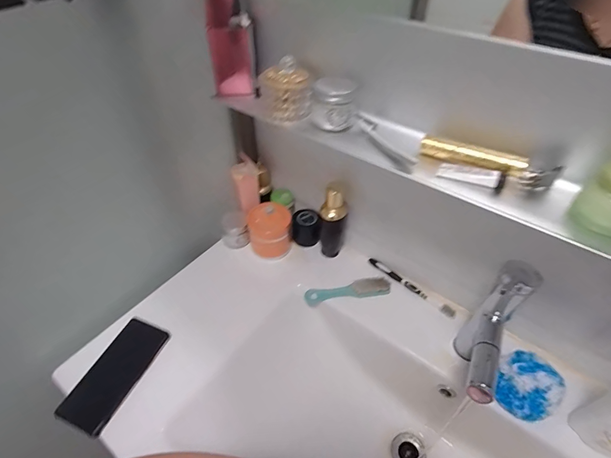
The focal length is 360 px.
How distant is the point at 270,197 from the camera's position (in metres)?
0.751

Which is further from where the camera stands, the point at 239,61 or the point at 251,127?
the point at 251,127

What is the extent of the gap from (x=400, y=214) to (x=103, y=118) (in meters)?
0.512

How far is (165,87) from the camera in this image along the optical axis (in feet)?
1.602

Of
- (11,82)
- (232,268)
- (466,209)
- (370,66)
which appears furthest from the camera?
(232,268)

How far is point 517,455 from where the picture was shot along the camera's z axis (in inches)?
21.44

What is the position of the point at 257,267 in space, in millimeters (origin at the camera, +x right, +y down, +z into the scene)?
(-97, 78, 732)

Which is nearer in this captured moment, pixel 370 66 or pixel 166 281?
pixel 370 66

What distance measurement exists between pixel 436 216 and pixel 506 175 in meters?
0.263

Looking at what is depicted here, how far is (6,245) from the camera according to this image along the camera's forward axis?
1.712 ft

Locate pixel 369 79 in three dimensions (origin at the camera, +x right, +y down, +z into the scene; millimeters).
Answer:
(96, -222, 532)

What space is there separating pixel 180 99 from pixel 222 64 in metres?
0.099

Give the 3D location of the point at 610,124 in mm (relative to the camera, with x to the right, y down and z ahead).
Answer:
(323, -111, 379)

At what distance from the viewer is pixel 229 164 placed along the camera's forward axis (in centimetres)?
67.1

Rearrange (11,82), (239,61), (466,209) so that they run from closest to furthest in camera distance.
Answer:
(11,82), (239,61), (466,209)

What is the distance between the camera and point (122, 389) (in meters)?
0.532

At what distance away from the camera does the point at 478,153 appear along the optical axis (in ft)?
1.380

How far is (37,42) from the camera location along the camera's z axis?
0.308m

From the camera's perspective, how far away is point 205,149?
623 mm

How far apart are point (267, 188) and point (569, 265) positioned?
55.4 centimetres

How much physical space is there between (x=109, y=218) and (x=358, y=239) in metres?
0.455

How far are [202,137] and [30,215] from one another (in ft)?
0.901

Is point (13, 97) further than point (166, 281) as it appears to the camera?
No
